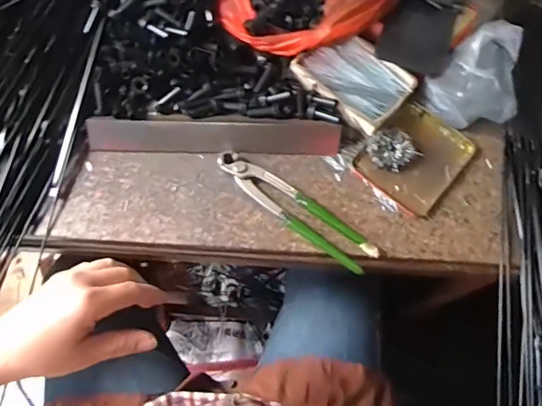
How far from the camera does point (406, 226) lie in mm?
523

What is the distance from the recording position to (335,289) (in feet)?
2.194

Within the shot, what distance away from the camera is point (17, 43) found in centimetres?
51.6

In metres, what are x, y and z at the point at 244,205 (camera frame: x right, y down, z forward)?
(-0.030, 0.003, 0.529)

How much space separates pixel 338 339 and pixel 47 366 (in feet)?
1.272

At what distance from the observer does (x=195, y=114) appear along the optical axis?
56.1 centimetres

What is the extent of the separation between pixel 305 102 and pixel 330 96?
0.029 metres

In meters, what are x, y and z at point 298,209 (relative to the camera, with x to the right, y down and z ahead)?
(0.031, 0.007, 0.528)

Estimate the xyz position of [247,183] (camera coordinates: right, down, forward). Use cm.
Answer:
(-2.7, -2.3, 52.9)

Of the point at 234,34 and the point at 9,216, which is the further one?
the point at 234,34

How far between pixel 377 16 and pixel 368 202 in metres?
0.216

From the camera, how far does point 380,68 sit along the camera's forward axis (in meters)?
0.553

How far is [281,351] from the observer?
64.4 centimetres

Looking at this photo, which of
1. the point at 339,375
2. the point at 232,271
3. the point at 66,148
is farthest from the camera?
the point at 232,271

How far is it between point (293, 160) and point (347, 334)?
0.251m

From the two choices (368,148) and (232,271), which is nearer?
(368,148)

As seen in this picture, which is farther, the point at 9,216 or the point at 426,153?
the point at 426,153

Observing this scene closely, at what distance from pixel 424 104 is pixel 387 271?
0.679ft

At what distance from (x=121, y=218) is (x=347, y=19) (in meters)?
0.336

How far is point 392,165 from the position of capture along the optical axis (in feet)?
1.744

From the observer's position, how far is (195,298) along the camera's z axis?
47.67 inches

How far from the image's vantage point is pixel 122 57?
1.792 ft

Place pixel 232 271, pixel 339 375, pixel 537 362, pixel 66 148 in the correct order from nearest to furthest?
pixel 537 362, pixel 66 148, pixel 339 375, pixel 232 271
